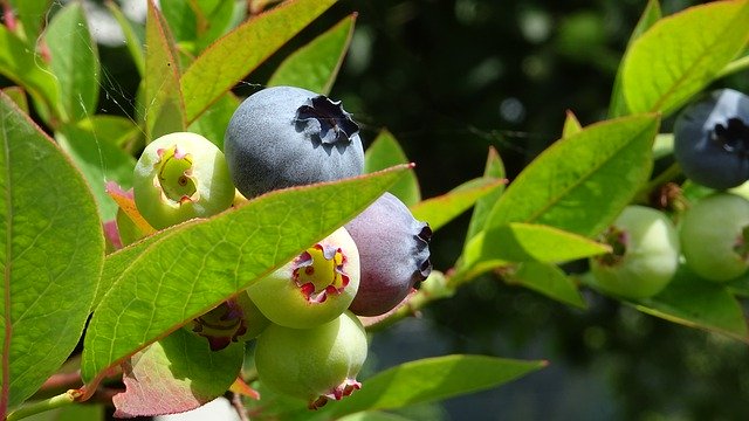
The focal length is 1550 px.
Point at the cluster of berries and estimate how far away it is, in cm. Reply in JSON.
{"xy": [321, 271], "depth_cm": 16.0}
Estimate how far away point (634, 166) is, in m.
0.20
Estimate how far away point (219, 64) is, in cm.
18.5
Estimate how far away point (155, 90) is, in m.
0.18
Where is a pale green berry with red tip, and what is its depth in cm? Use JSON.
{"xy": [313, 359], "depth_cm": 16.6}
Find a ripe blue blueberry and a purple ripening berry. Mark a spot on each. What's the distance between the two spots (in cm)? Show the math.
Ripe blue blueberry: at (290, 140), depth ≈ 16.5 cm
Purple ripening berry: at (389, 255), depth ≈ 16.8 cm
Offset in the image plane ≈ 1.6 cm
Depth offset = 16.8 - 16.5 = 0.3 cm
Total distance = sqrt(offset in the image plane^2 + depth offset^2) = sqrt(1.6^2 + 0.3^2) = 1.6 cm
